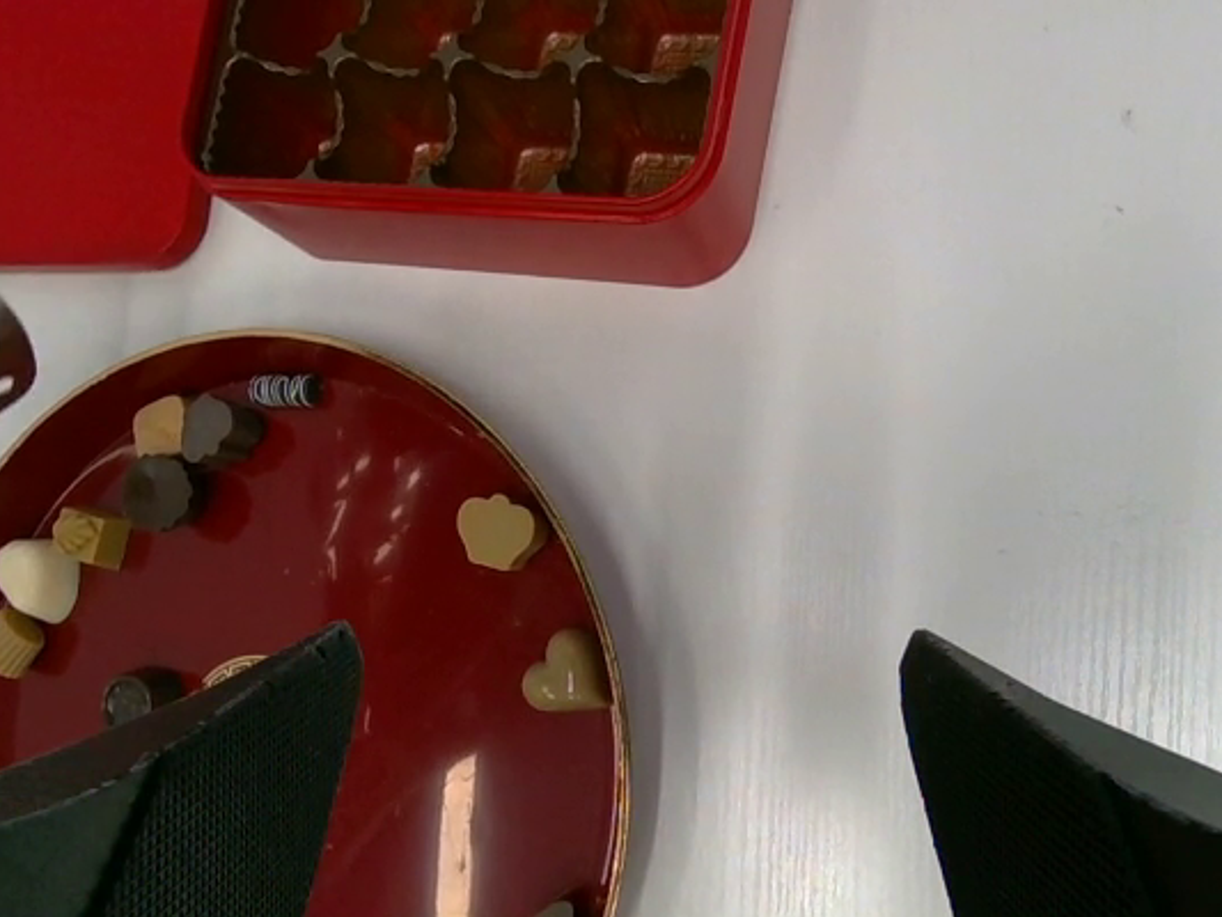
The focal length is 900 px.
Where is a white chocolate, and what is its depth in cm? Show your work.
Location: (35, 574)
Edges: (35, 542), (35, 617)
Span in pixels = 617 - 542 = 75 px
Actual span ≈ 3.0 cm
Distance from the camera = focal length * actual span / span in pixels = 900 * 3.0 / 75 = 36.0 cm
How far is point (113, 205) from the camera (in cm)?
37.3
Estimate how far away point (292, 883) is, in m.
0.122
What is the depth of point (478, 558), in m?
0.293
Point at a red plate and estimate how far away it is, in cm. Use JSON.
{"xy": [484, 808], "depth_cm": 30.1}
